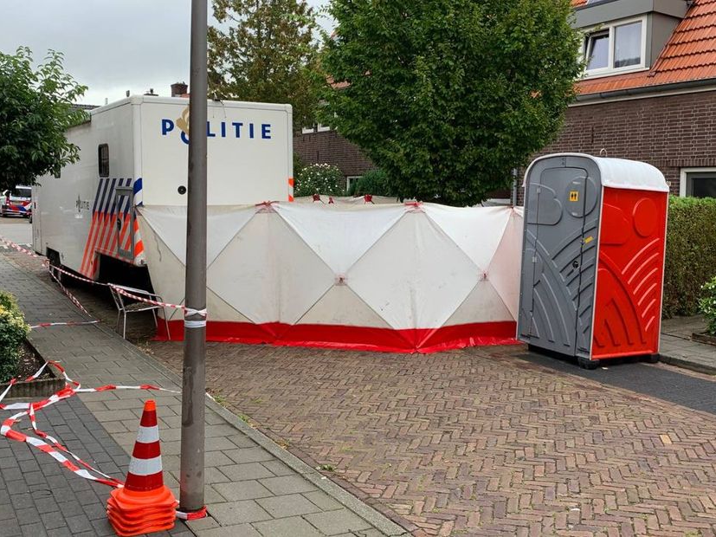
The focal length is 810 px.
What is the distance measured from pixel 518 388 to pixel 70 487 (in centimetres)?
443

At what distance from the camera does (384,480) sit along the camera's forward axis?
544cm

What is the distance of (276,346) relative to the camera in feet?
32.1

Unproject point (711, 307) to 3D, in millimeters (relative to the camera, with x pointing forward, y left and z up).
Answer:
(9951, -4386, -489)

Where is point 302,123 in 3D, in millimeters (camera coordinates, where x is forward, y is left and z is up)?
(21765, 1481, 3887)

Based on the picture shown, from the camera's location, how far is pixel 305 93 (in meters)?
20.3

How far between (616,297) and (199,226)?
5.79 metres

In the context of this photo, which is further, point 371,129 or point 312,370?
point 371,129

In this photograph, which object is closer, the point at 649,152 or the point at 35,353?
the point at 35,353

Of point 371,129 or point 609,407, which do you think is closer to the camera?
point 609,407

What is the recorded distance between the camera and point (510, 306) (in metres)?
10.2

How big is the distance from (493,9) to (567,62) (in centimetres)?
135

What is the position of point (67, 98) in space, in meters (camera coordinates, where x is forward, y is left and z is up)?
(10.33, 3.67, 2.15)

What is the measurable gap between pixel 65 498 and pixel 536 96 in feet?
29.8

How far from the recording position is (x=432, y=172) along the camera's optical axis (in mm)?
11546

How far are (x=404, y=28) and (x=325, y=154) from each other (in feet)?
41.8

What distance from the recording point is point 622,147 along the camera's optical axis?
14706 mm

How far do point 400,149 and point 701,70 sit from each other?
19.0 feet

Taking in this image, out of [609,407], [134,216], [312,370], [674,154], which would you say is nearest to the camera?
[609,407]

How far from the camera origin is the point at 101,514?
4.61 meters

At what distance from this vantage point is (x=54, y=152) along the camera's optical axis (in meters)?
10.2

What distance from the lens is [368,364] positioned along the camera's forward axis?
888cm

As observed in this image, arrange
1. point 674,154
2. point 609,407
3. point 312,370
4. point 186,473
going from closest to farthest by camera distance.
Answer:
1. point 186,473
2. point 609,407
3. point 312,370
4. point 674,154
